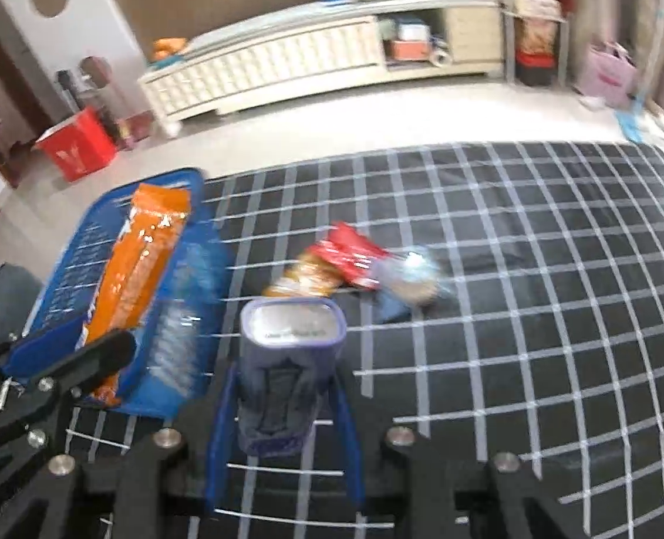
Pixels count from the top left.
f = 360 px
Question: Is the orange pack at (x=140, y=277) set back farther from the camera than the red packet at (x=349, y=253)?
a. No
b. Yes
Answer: a

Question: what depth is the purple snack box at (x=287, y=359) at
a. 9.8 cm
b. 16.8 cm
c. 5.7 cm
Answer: a

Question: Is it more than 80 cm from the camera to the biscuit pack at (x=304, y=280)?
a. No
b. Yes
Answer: a

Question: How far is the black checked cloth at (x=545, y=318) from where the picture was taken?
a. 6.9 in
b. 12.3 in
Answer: b

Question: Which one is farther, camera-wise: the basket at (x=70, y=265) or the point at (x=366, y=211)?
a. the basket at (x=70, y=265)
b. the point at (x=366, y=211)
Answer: b

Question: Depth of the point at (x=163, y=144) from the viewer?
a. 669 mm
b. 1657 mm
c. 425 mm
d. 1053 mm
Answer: b

